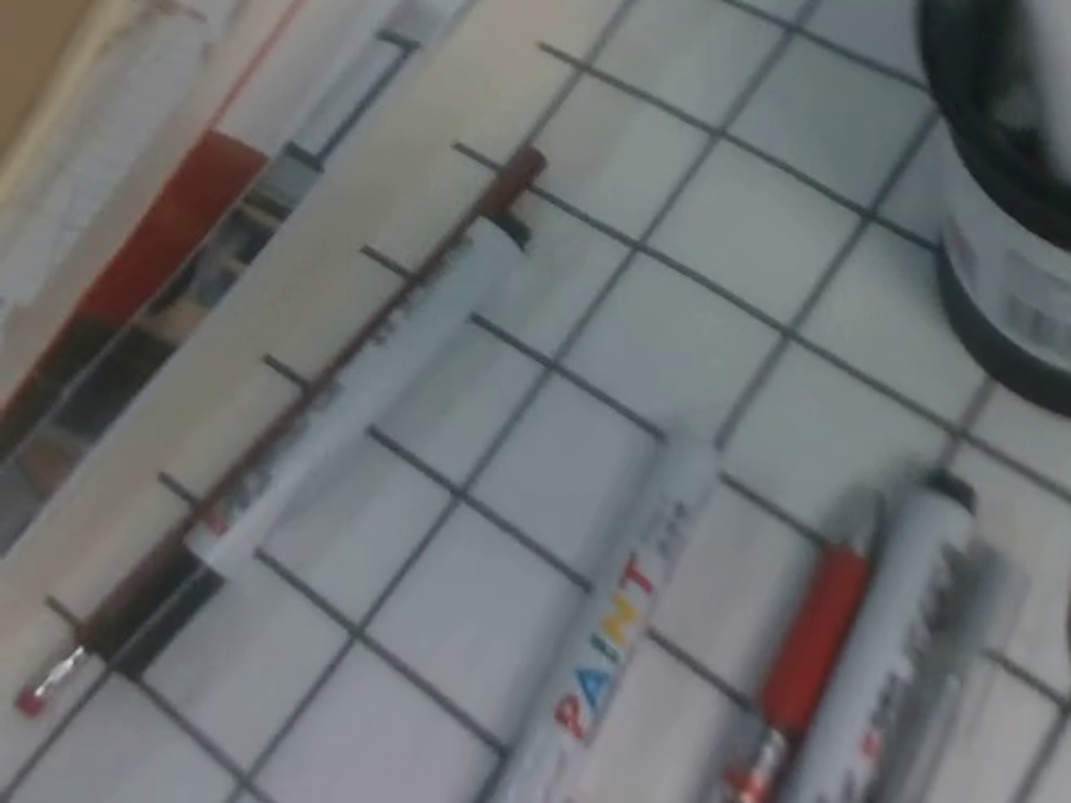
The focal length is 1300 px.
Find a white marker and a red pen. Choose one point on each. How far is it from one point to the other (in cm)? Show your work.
White marker: pixel (935, 522), depth ≈ 29.4 cm
Red pen: pixel (795, 685), depth ≈ 28.6 cm
Gap across the image ≈ 4.7 cm
Depth gap = 29.4 - 28.6 = 0.8 cm
Straight-line distance = sqrt(gap across the image^2 + depth gap^2) = sqrt(4.7^2 + 0.8^2) = 4.8 cm
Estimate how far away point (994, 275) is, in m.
0.281
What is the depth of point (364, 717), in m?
0.309
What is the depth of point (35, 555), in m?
0.314
